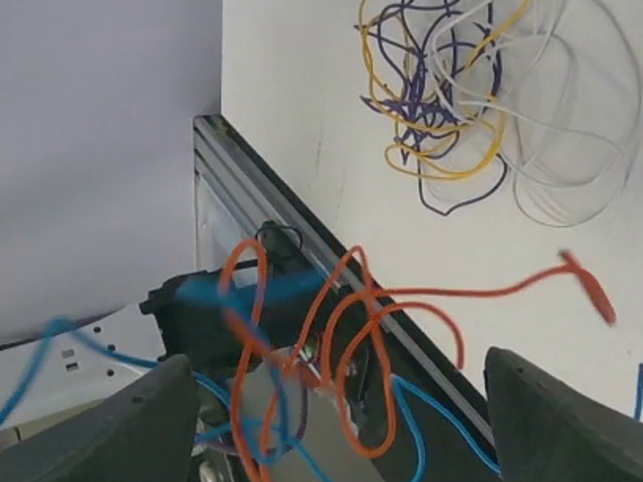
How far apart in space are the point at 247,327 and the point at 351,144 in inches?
6.69

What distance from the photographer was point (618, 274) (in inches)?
11.00

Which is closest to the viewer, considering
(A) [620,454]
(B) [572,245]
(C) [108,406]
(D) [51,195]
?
(A) [620,454]

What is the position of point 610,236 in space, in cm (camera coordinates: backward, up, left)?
(-27.9, 0.2, -13.4)

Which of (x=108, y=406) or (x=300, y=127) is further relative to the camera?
(x=300, y=127)

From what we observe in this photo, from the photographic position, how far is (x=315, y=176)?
52.4cm

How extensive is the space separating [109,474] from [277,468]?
731mm

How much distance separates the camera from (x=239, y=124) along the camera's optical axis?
0.651m

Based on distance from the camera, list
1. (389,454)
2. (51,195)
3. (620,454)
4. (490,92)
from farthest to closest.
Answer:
(51,195) → (389,454) → (490,92) → (620,454)

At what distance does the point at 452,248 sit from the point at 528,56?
0.411 feet

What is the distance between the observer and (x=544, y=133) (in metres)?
0.303

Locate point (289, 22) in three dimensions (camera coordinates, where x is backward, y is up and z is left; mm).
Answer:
(-509, 174, 25)

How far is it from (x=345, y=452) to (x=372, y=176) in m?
0.282

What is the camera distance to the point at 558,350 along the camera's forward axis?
0.320m

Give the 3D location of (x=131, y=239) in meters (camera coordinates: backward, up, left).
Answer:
(-0.815, 0.001, 0.246)

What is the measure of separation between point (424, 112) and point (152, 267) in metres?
0.574

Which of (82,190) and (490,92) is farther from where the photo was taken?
(82,190)

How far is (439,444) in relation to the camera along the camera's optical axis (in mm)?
431

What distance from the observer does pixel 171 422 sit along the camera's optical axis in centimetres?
12.2

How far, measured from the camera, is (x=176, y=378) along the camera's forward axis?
0.127 metres

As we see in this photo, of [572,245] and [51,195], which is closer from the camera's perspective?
[572,245]

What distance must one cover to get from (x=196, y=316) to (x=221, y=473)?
487 millimetres

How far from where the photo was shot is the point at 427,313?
42.0 centimetres
